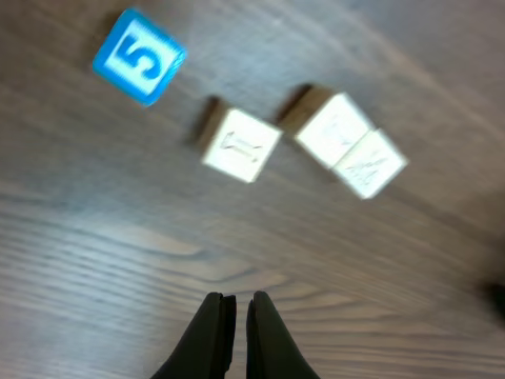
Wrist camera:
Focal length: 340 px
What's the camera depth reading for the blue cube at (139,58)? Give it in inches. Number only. 5.7
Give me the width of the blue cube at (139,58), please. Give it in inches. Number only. 1.2
